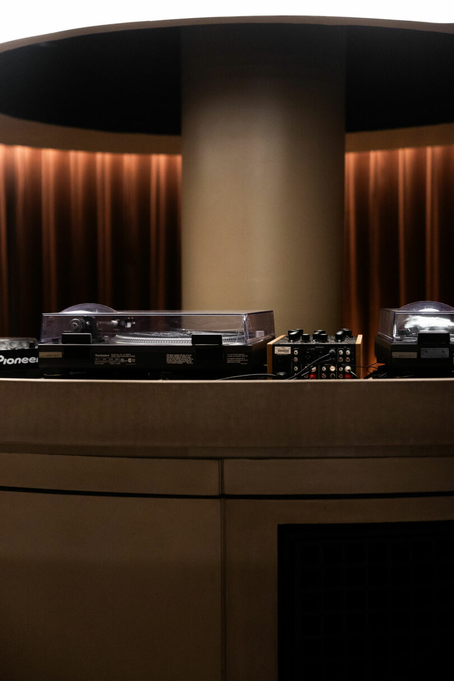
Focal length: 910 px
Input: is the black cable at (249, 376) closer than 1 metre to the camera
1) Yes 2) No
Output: 2
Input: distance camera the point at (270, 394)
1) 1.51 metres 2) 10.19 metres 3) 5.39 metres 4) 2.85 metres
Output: 1
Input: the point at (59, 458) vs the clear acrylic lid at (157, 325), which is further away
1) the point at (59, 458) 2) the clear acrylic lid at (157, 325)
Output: 2
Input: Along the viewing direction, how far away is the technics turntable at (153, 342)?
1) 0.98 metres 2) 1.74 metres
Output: 2
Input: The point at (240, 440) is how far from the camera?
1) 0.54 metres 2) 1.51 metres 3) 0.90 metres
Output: 2
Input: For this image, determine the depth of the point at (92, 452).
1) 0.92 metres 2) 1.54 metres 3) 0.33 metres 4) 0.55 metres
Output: 2
